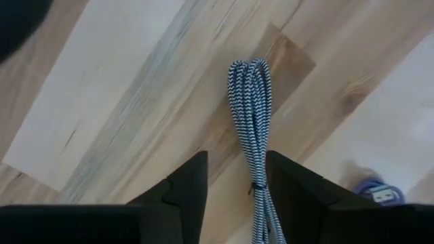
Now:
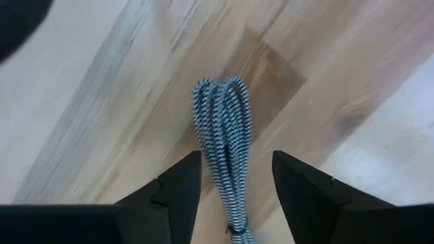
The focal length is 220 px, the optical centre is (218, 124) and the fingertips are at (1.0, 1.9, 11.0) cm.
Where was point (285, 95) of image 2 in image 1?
[298, 76]
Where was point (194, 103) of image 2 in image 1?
[230, 78]
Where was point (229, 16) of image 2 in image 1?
[257, 14]
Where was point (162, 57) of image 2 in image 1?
[205, 45]
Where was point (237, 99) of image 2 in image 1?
[261, 77]
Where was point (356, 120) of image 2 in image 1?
[357, 99]
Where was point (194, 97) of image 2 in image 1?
[231, 74]
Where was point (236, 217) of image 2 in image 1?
[258, 176]
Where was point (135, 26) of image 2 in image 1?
[188, 21]
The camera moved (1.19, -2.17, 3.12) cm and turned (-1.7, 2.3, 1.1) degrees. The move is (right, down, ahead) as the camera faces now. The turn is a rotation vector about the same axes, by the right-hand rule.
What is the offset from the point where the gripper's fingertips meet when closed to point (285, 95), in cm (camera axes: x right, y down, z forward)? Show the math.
Same point in image 1: (298, 76)
Lens distortion: small
With the camera's turn undone = (298, 76) rotated by (1.7, -2.3, -1.1) degrees = (288, 68)
Disparity in y = 68 − 95 = -27 px
Pixels from centre = 68 − 124 = -56 px
Depth = (focal length × move down − pixels from centre × move ahead) ÷ disparity = (220 × (-2.17) − (-56) × 3.12) ÷ (-27) = (-477.4 − (-174.72)) ÷ (-27) = -302.68 ÷ (-27) = 11.2 cm
Right of the camera = (x − centre x) × depth ÷ focal length = (285 − 218) × 11.2 ÷ 220 = 3.4 cm
Down from the camera = (y − centre y) × depth ÷ focal length = (95 − 124) × 11.2 ÷ 220 = -1.5 cm
From the fingertips = (right, down, depth) − fingertips = (3.4, -1.5, 11.2) − (1.0, 1.9, 11.0) = (2.4, -3.4, 0.2) cm
Would closing now pinch that exact spot? no
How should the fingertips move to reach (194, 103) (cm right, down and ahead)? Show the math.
Same point in image 1: (230, 78)
Lens distortion: small
With the camera's turn undone = (230, 78) rotated by (1.7, -2.3, -1.1) degrees = (220, 71)
Disparity in y = 71 − 103 = -32 px
Pixels from centre = 71 − 124 = -53 px
Depth = (focal length × move down − pixels from centre × move ahead) ÷ disparity = (220 × (-2.17) − (-53) × 3.12) ÷ (-32) = (-477.4 − (-165.36)) ÷ (-32) = -312.04 ÷ (-32) = 9.8 cm
Right of the camera = (x − centre x) × depth ÷ focal length = (194 − 218) × 9.8 ÷ 220 = -1.1 cm
Down from the camera = (y − centre y) × depth ÷ focal length = (103 − 124) × 9.8 ÷ 220 = -0.9 cm
From the fingertips = (right, down, depth) − fingertips = (-1.1, -0.9, 9.8) − (1.0, 1.9, 11.0) = (-2.1, -2.8, -1.2) cm
Would closing now pinch that exact spot? no
